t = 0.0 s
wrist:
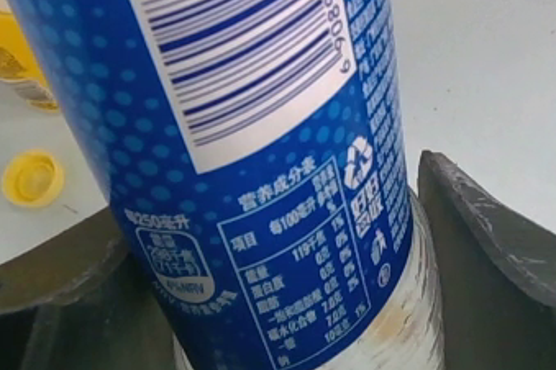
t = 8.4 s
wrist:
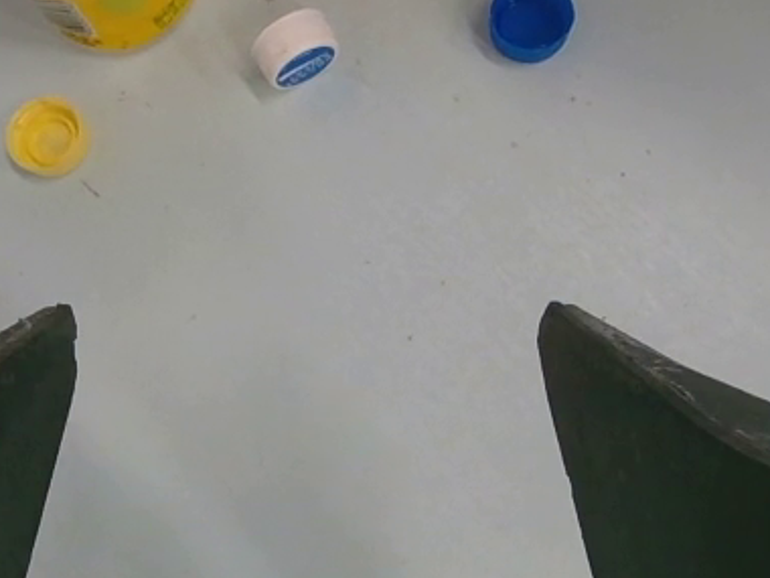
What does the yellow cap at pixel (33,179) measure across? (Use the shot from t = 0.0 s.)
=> 3.4 centimetres.
